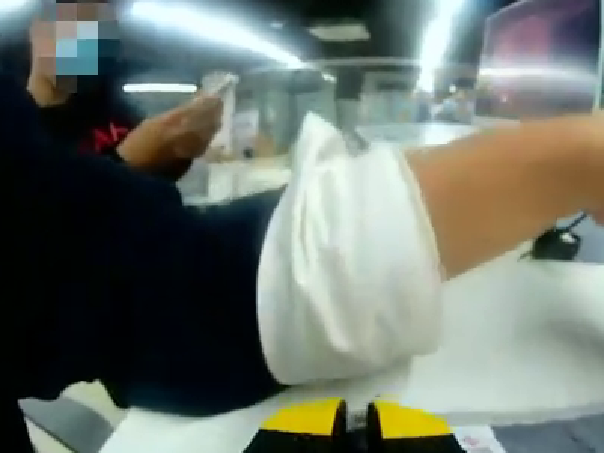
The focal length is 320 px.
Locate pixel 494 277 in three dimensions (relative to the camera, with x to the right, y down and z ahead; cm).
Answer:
(18.8, 4.8, 26.9)

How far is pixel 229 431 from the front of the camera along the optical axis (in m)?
0.14

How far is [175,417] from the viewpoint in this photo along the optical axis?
0.15 metres

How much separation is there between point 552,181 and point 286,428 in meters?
0.14

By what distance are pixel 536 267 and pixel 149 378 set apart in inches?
14.47

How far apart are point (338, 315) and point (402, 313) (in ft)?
0.09

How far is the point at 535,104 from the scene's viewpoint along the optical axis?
328mm

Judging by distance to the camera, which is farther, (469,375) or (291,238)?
(469,375)

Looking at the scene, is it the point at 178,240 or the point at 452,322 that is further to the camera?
the point at 452,322

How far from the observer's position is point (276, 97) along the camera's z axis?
15.797 ft

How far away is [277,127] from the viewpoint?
4.89 metres

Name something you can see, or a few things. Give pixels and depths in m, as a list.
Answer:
- white care label (484,452): 0.108 m

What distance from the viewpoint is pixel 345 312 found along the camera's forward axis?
11.9cm

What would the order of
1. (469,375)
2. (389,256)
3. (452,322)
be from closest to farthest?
(389,256)
(469,375)
(452,322)

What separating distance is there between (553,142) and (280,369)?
0.15 metres

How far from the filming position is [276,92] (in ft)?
15.73

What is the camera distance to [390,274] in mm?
115

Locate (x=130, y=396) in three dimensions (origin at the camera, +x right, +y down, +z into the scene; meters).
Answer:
(-0.100, 0.091, 0.142)
